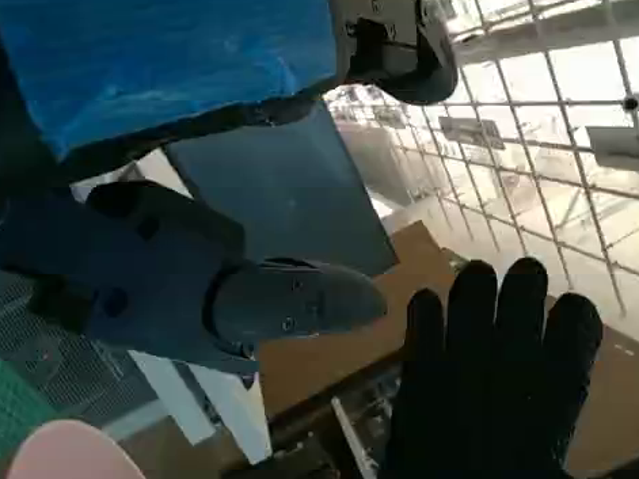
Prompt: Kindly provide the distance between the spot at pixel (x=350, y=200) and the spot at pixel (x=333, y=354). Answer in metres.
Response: Approximately 2.447 m

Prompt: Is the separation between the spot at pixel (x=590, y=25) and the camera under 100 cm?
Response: No

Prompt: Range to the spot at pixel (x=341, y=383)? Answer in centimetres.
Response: Approximately 347.2 cm

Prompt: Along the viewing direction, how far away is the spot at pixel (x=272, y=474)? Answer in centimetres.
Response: Approximately 297.9 cm

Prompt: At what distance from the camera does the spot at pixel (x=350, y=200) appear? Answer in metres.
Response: Approximately 1.253 m

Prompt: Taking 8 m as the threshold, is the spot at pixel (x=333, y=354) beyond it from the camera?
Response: No

